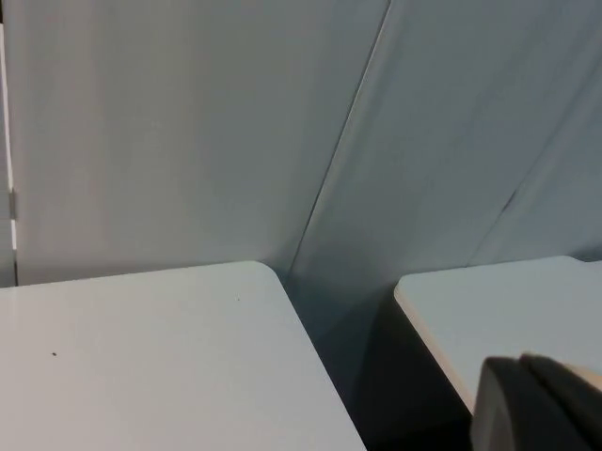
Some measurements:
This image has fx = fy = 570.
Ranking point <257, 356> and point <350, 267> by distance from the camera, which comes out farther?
Point <350, 267>.
